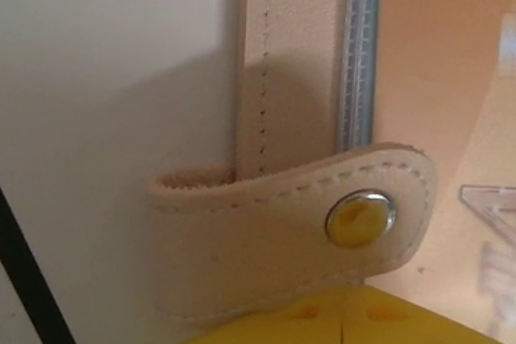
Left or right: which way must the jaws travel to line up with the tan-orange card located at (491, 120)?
Right.
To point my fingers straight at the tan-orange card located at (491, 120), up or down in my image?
Up.
